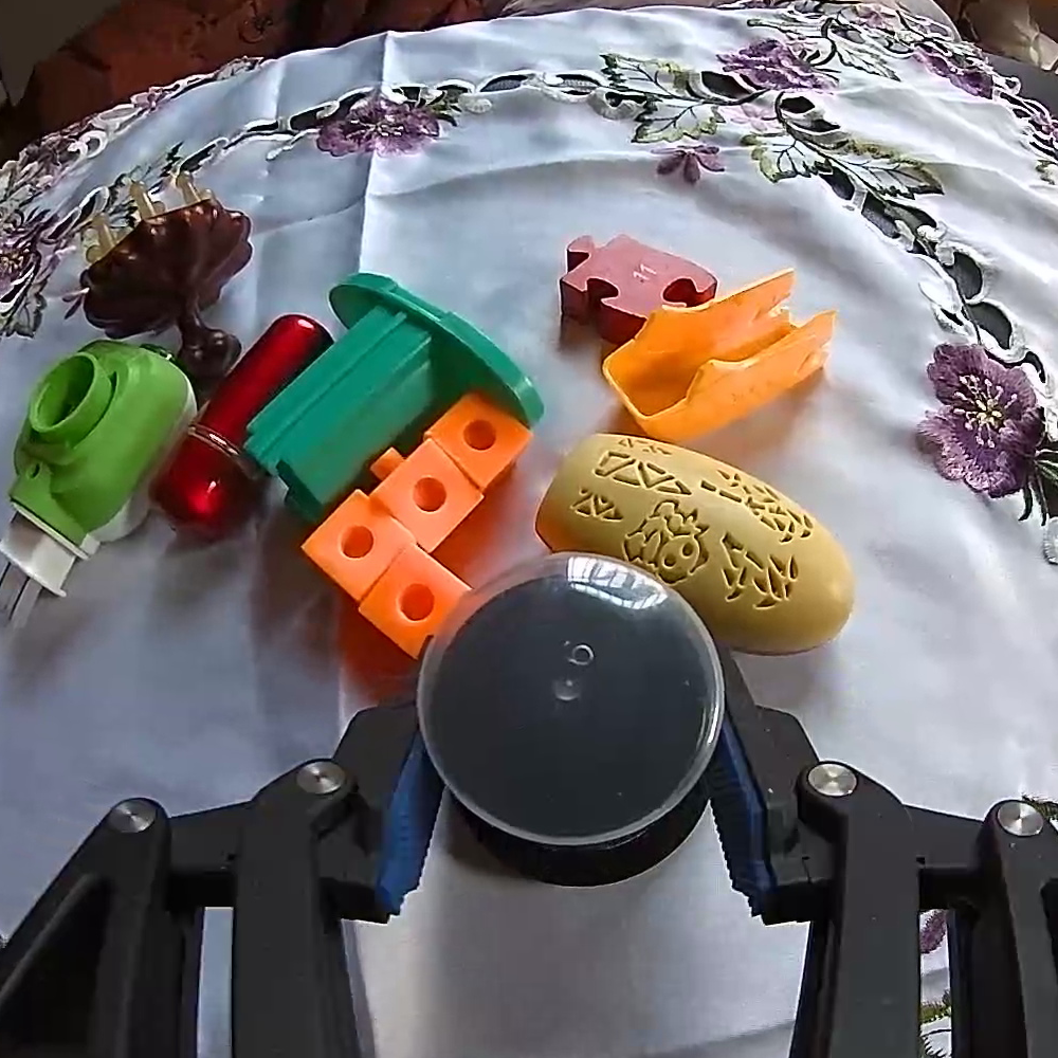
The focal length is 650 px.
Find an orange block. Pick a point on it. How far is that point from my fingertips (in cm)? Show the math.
Where the fingertips would meet: pixel (579, 662), depth ≈ 12.9 cm
Orange block: pixel (416, 595), depth ≈ 13.6 cm
Ahead = object depth - fingertip depth = 13.6 - 12.9 = 0.7 cm
Right of the fingertips ≈ -3.5 cm
Down from the fingertips ≈ -1.2 cm
Distance = sqrt(ahead^2 + right^2 + down^2) = sqrt(0.7^2 + (-3.5)^2 + (-1.2)^2) = 3.8 cm
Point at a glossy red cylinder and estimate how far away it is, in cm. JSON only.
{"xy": [210, 485], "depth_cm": 14.9}
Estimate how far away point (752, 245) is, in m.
0.218
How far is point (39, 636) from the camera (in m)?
0.145
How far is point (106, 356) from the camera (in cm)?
15.3
